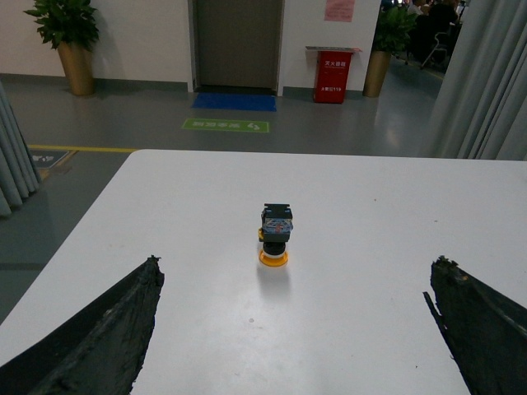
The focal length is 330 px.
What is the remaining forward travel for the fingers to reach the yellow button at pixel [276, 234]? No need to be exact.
24 centimeters in the pointing direction.
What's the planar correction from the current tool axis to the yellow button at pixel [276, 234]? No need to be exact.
The gripper should go 1 centimeter right and 16 centimeters down.
